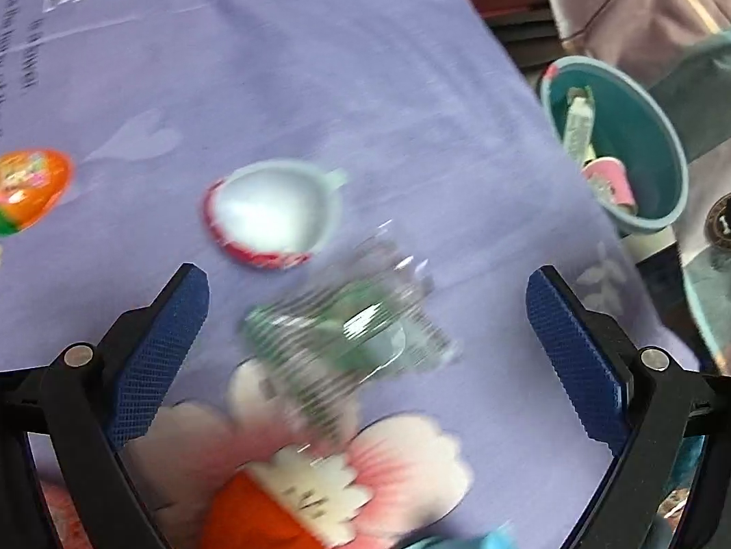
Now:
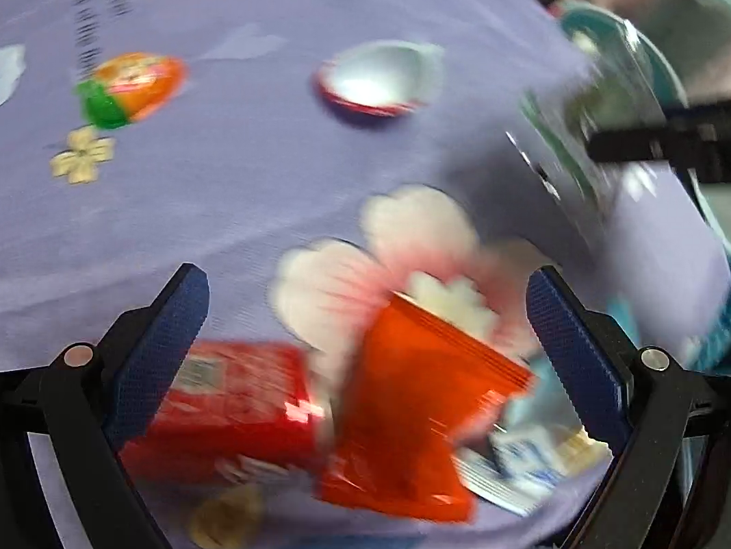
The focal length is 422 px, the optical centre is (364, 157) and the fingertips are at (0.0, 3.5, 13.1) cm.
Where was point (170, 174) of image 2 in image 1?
[46, 299]
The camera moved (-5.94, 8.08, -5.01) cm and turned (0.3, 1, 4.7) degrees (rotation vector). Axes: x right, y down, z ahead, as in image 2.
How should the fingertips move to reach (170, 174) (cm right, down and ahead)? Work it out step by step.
In image 1: (46, 299)
Lens distortion: too large to triangulate
Depth by eye ≈ 21.6 cm
Right of the camera ≈ -10.8 cm
Down from the camera ≈ 0.9 cm
From the fingertips = (right, down, depth) - fingertips = (-10.8, 0.9, 21.6) - (0.0, 3.5, 13.1) = (-10.8, -2.6, 8.5) cm
If I closed now, would that point be between the fingertips? no
